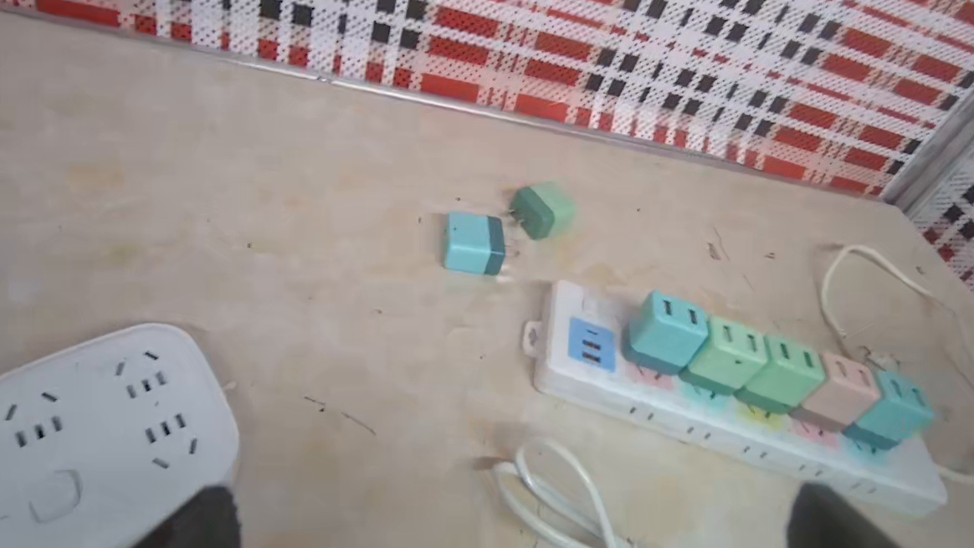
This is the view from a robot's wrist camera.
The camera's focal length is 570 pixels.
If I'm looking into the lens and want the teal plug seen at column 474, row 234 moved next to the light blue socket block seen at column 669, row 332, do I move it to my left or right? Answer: Left
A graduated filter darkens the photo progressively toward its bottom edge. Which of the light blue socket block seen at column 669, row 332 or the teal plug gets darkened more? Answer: The light blue socket block
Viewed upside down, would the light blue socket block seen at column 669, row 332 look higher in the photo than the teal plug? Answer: Yes
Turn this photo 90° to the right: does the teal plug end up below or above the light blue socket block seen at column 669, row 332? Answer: Above
